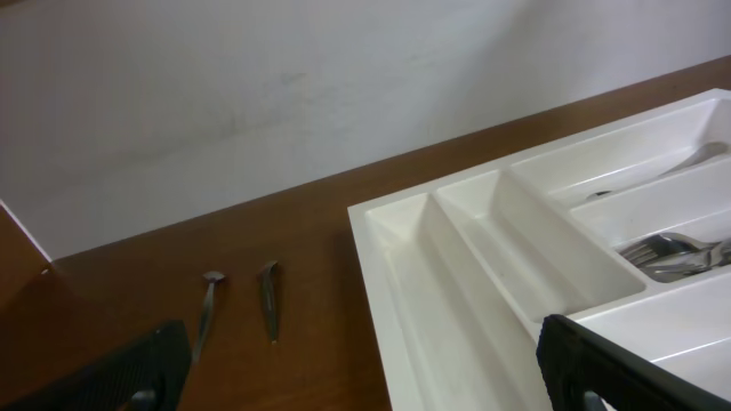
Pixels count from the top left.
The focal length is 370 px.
- find the forward offset of the fork at (664, 244) from the fingertips along the approach axis
No need to be exact.
- Depth-wise, along the approach, the fork at (664, 244) lies in front of the fingers by 18 cm.
- hmm, the fork at (664, 244)... left of my hand or right?
- To center on the fork at (664, 244), the arm must translate right.
